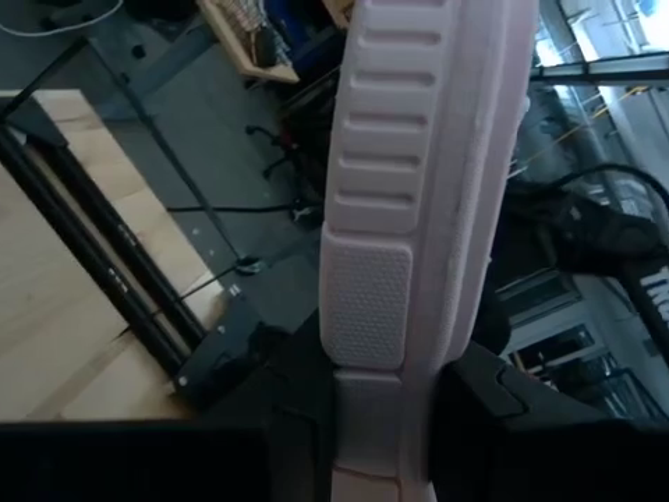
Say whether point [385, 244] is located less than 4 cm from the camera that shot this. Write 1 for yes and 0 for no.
0
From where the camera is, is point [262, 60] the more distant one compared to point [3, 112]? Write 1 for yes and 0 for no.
1
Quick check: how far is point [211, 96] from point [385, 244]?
335.7 cm.
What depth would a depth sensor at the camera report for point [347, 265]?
7.3 cm.
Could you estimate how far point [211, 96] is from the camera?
313.3 cm.
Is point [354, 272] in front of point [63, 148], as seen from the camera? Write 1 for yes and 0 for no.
1
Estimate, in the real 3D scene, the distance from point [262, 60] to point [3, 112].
147.7 cm.
